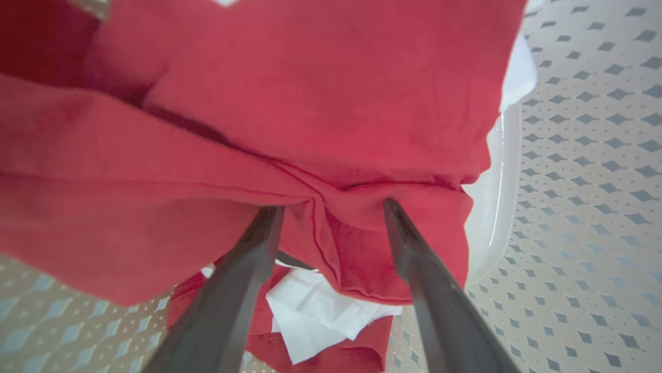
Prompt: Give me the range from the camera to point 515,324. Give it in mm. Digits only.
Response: 149

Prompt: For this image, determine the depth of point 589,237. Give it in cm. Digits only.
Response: 13.2

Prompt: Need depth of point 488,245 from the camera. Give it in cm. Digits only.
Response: 18.7

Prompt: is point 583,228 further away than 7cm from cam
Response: Yes.

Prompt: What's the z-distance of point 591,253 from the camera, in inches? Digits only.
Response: 5.2

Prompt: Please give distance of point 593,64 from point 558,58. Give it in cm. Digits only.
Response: 1.7

